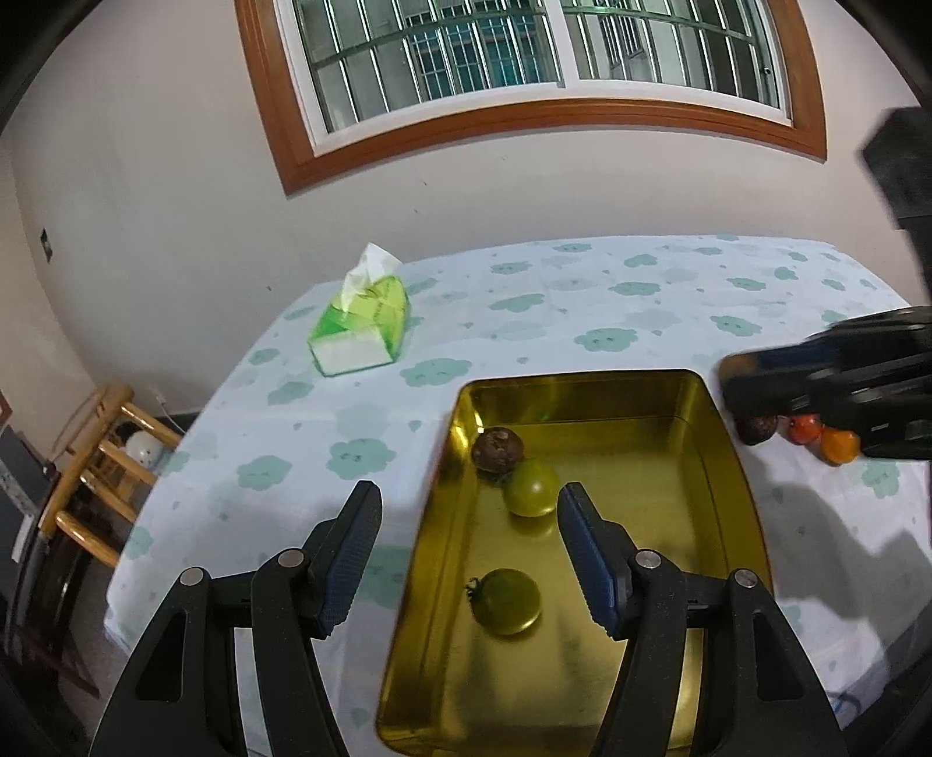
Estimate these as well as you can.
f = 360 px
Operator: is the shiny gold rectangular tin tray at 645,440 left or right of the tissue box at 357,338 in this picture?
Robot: right
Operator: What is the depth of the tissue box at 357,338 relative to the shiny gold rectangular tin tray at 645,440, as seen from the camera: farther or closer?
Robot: farther
